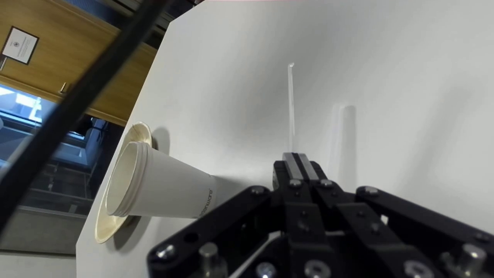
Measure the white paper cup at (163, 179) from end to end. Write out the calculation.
True size ≈ 11.5 cm
Endpoints: (110, 178), (214, 181)
Size in the image = sqrt((214 - 110)^2 + (181 - 178)^2) = 104 px
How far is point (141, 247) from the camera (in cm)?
41.6
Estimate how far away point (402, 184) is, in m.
0.156
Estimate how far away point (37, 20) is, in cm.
268.1
